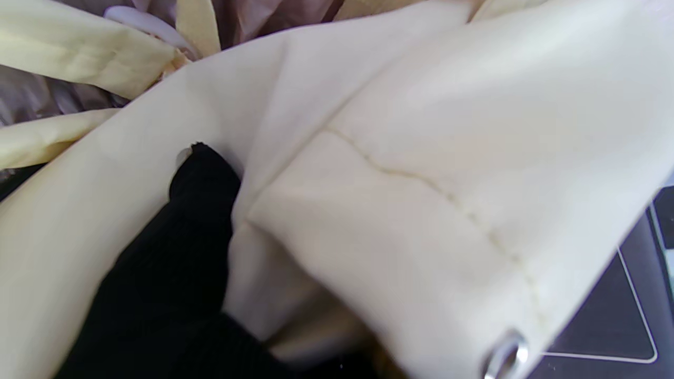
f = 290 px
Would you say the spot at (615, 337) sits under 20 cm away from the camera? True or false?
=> False.
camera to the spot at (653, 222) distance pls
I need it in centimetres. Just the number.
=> 29.4
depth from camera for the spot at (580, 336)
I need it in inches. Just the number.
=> 12.5
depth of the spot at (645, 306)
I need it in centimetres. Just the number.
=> 29.0
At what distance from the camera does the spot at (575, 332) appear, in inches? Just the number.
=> 12.6
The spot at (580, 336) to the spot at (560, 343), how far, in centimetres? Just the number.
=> 2.2
